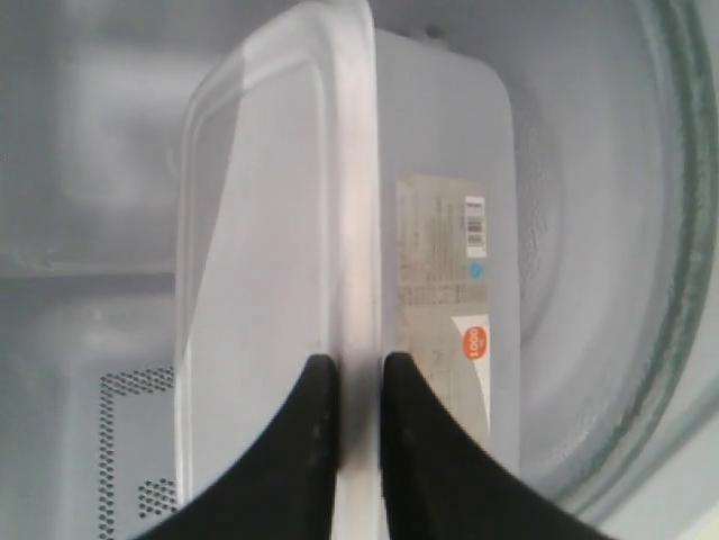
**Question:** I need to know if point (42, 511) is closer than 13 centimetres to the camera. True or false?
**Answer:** false

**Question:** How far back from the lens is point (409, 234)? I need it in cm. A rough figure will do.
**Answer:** 13 centimetres, roughly.

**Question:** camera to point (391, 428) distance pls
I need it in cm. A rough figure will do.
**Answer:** It's roughly 10 centimetres from the lens.

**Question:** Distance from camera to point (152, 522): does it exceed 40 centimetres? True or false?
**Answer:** false

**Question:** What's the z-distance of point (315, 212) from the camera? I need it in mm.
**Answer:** Approximately 132 millimetres.

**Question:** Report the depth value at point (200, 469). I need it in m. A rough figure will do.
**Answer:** Point (200, 469) sits about 0.21 metres away.

